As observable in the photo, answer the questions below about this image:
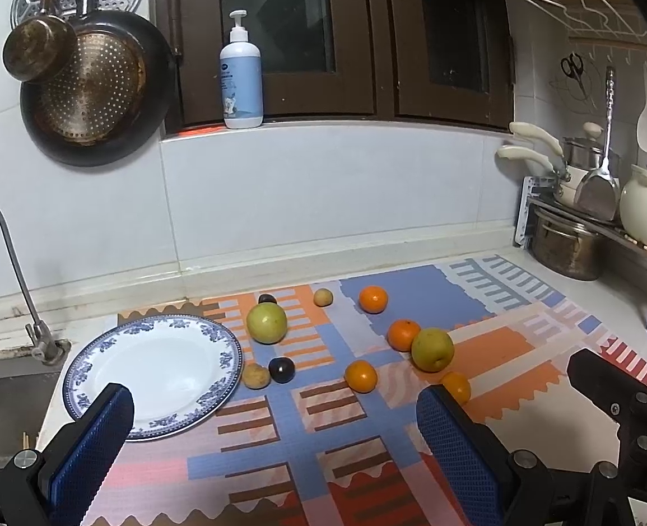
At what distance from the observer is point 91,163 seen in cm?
37.7

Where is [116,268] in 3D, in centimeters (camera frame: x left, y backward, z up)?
(31.2, -45.6, -0.4)

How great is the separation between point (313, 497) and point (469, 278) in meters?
0.464

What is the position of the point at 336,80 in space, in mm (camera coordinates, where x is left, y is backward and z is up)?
(-32, -535, 314)

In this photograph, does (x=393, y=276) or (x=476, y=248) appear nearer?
(x=393, y=276)

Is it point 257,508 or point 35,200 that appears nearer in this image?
point 257,508

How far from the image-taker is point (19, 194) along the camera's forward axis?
1.148 feet

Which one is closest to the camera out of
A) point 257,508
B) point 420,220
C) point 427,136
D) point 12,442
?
point 257,508

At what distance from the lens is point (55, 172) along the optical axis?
36.6 cm

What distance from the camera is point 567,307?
0.472 meters

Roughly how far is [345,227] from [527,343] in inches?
13.31

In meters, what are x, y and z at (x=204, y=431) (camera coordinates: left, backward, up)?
(0.107, -0.278, -0.156)

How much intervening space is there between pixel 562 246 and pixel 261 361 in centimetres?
61.1

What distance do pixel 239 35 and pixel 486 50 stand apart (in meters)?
0.550

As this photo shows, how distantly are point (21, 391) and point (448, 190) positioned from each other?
0.779m

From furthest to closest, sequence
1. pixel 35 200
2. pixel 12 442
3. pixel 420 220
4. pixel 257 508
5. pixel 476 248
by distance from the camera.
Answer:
pixel 476 248, pixel 420 220, pixel 35 200, pixel 12 442, pixel 257 508

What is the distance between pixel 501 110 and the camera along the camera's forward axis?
0.676 metres

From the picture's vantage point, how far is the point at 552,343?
1.294 feet

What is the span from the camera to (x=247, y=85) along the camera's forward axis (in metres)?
0.434

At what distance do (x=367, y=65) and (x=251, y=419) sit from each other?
1.893 feet

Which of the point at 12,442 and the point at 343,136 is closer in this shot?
the point at 12,442

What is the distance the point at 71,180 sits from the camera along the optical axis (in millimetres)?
380

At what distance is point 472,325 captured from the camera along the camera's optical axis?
0.441m
